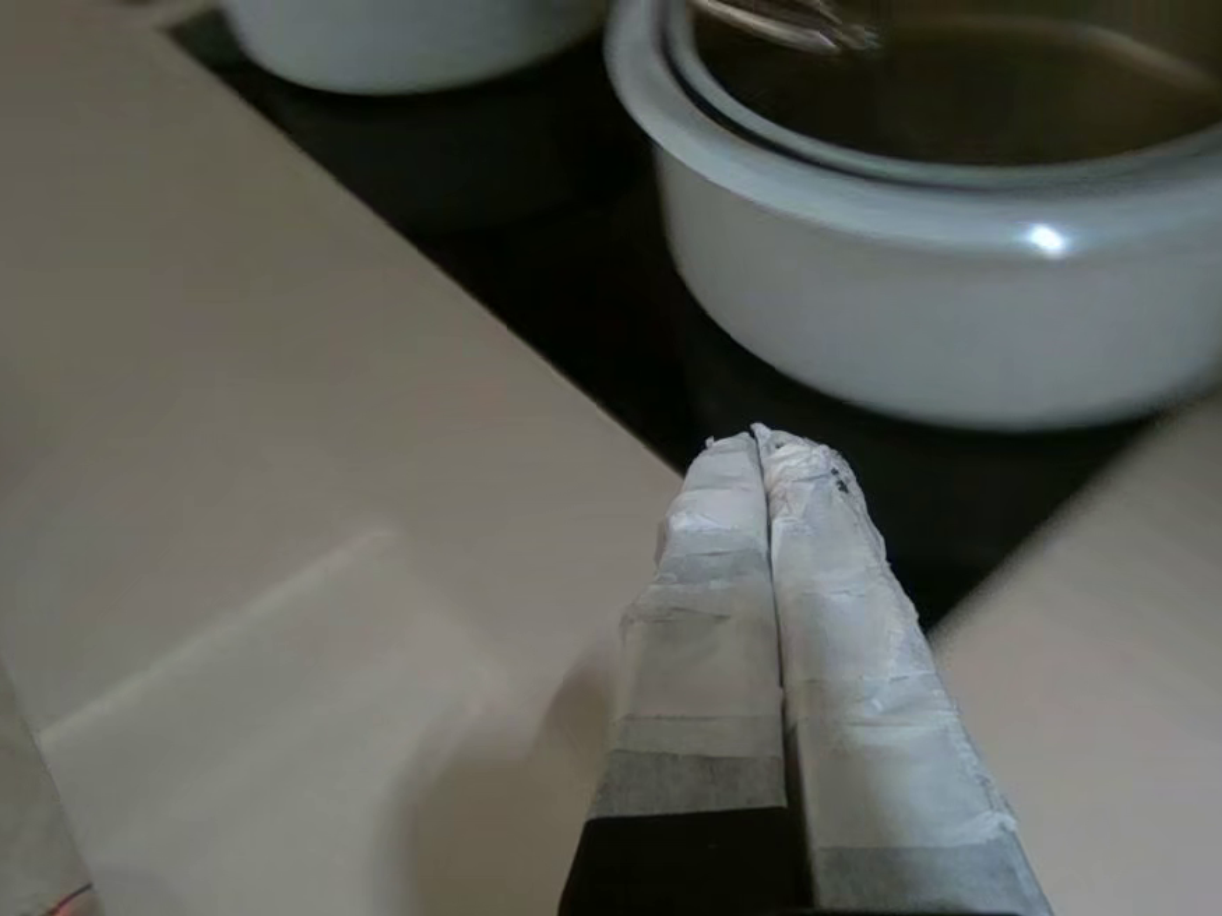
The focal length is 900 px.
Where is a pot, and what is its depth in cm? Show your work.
Position in the image: (354, 46)
Opposite edges: (245, 47), (564, 47)
Size in the image = 564 - 245 = 319 px
Actual size ≈ 22.7 cm
Distance from the camera = focal length · actual size / size in the image = 900 · 22.7 / 319 = 64.0 cm
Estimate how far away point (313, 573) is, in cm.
38.9
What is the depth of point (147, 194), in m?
0.585
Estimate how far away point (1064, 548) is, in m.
0.367
